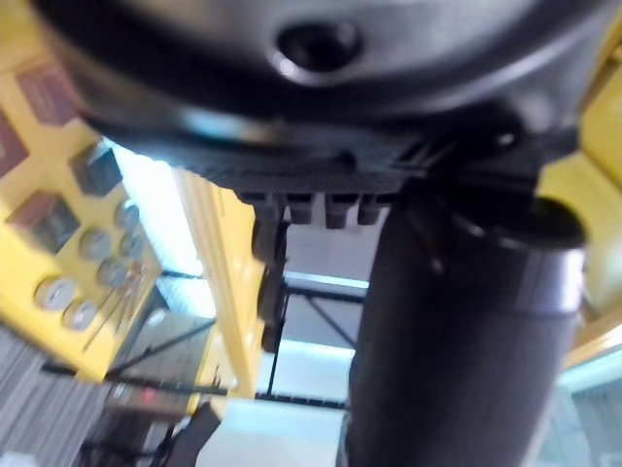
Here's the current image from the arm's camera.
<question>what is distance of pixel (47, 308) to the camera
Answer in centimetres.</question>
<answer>75.6 cm</answer>
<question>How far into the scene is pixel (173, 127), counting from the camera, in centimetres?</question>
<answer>5.0 cm</answer>
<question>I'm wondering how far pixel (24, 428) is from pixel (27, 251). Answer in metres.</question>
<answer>0.760 m</answer>
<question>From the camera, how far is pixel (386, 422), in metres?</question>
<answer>0.061 m</answer>
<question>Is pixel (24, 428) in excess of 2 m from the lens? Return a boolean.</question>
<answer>false</answer>
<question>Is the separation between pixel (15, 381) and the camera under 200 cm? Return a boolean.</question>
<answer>true</answer>
